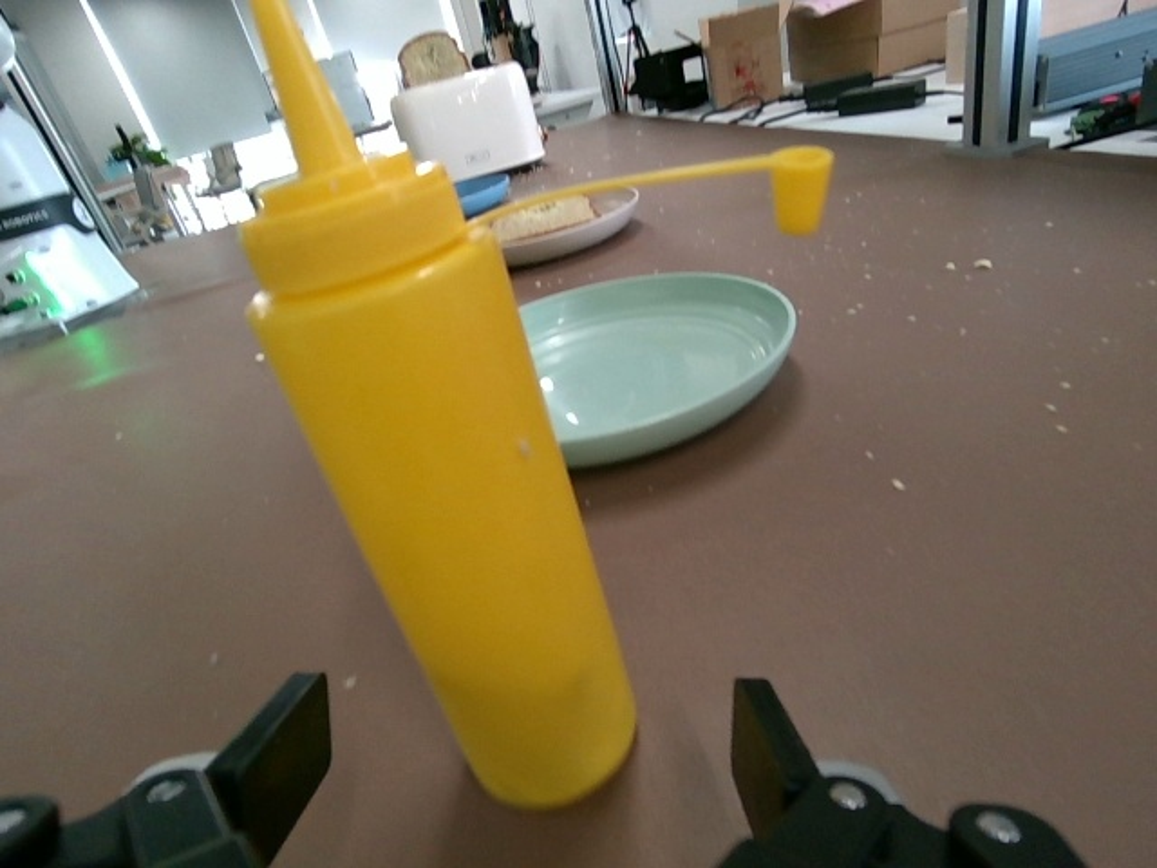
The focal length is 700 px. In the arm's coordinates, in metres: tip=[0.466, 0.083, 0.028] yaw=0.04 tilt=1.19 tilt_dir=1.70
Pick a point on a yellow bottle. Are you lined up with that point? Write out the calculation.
Yellow bottle: at (384, 311)
Going straight down, the gripper lands at: (537, 692)
Error right in the image: about 0.002 m
Error up in the image: about -0.006 m (as if seen from straight overhead; perspective puts the point's pixel above the landing spot)
Image right, in the arm's axes = (cos(yaw), sin(yaw)) = (cos(0.04), sin(0.04)) = (0.999, 0.040)
Image up, in the arm's axes = (-sin(yaw), cos(yaw)) = (-0.040, 0.999)
Move = error right * image right + error up * image up = 0.002 * (0.999, 0.040) + (-0.006) * (-0.040, 0.999) = (0.002, -0.006) m
New position = tip + move = (0.466, 0.083) + (0.002, -0.006) = (0.468, 0.077) m
Distance to move = sqrt(0.002^2 + (-0.006)^2) = 0.006 m
Lined up (within 0.02 m)? 0.006 < 0.02, so yes
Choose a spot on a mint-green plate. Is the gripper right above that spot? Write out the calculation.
Mint-green plate: at (644, 360)
Going straight down, the gripper lands at: (537, 692)
Error right in the image: about 0.043 m
Error up in the image: about 0.238 m
Image right, in the arm's axes = (cos(yaw), sin(yaw)) = (cos(0.04), sin(0.04)) = (0.999, 0.040)
Image up, in the arm's axes = (-sin(yaw), cos(yaw)) = (-0.040, 0.999)
Move = error right * image right + error up * image up = 0.043 * (0.999, 0.040) + 0.238 * (-0.040, 0.999) = (0.033, 0.239) m
New position = tip + move = (0.466, 0.083) + (0.033, 0.239) = (0.499, 0.322) m
Distance to move = sqrt(0.033^2 + 0.239^2) = 0.241 m
Lined up (within 0.02 m)? 0.241 >= 0.02, so no
